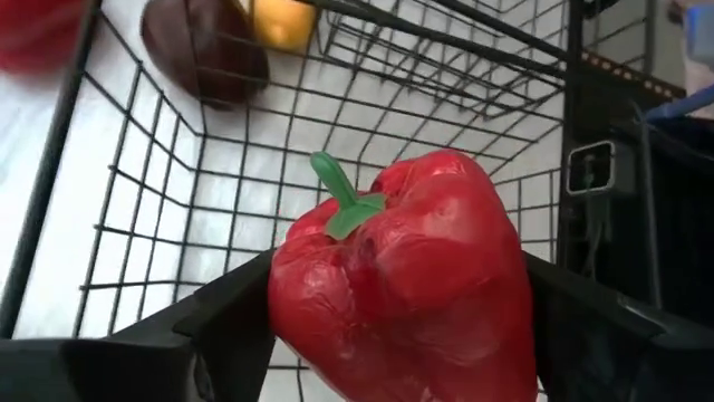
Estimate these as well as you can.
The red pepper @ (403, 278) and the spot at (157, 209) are 23 cm apart.
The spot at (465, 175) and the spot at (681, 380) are 5 cm apart.
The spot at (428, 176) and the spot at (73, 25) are 25 cm apart.
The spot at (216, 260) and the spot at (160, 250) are 4 cm apart.
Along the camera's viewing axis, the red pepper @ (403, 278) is 7 cm out.
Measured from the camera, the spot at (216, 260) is 26 cm away.
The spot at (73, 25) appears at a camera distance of 22 cm.
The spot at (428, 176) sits 9 cm from the camera.
